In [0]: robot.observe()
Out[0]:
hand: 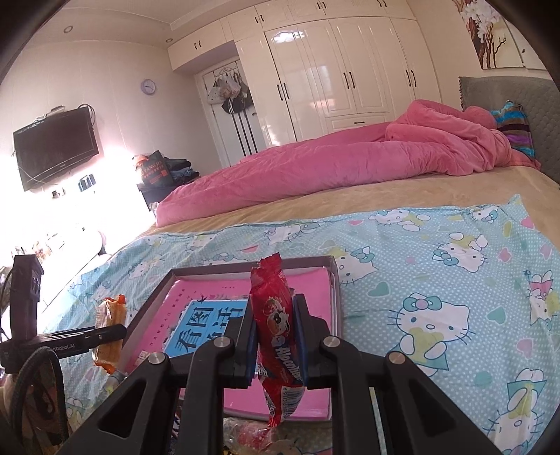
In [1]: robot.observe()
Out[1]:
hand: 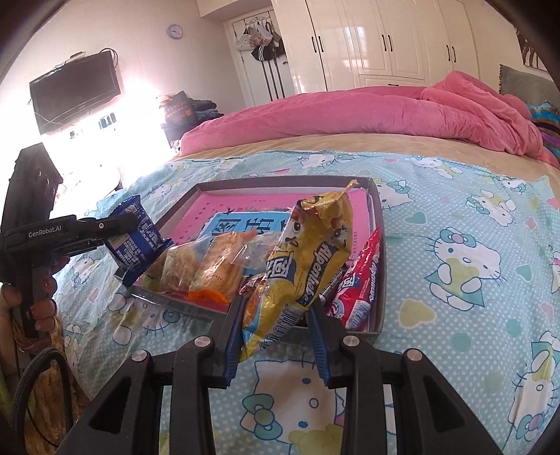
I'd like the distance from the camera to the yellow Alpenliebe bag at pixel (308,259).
10.5 centimeters.

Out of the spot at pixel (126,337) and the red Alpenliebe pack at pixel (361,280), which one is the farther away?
The spot at pixel (126,337).

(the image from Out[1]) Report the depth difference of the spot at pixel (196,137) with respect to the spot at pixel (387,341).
52.4 centimeters.

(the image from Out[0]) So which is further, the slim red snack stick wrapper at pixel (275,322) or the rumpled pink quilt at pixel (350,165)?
The rumpled pink quilt.

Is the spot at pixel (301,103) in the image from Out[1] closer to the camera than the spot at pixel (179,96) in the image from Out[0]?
Yep.

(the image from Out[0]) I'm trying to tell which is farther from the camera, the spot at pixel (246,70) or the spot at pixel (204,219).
The spot at pixel (246,70).

